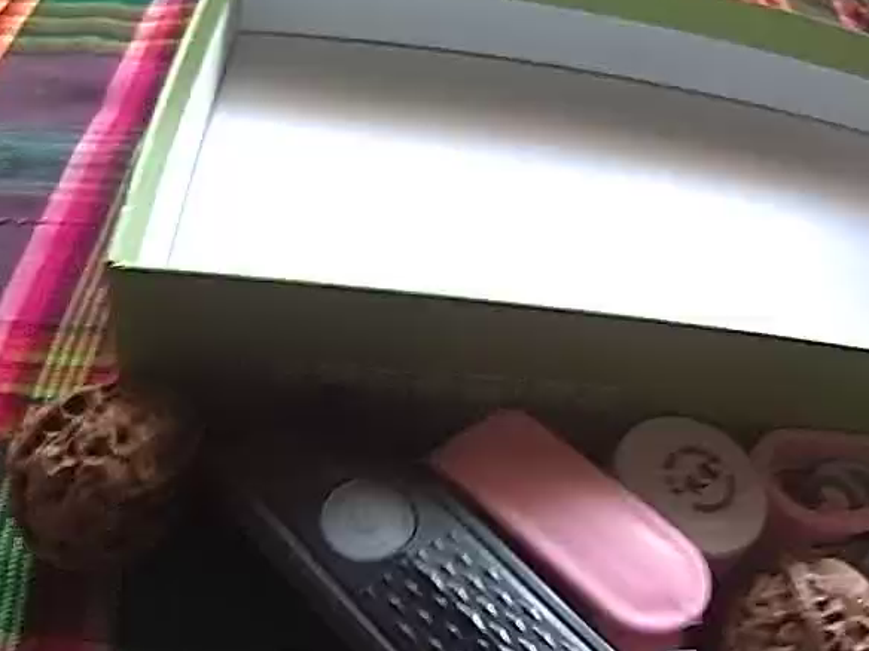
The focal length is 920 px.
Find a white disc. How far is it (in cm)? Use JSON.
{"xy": [683, 474], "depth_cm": 14.1}
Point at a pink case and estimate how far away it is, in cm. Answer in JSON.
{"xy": [579, 541], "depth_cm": 12.5}
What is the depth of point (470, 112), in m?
0.224
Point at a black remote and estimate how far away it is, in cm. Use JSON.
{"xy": [460, 623], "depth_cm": 11.4}
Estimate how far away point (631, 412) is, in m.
0.150
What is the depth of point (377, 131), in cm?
21.1
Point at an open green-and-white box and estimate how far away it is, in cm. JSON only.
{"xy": [639, 341], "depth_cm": 13.9}
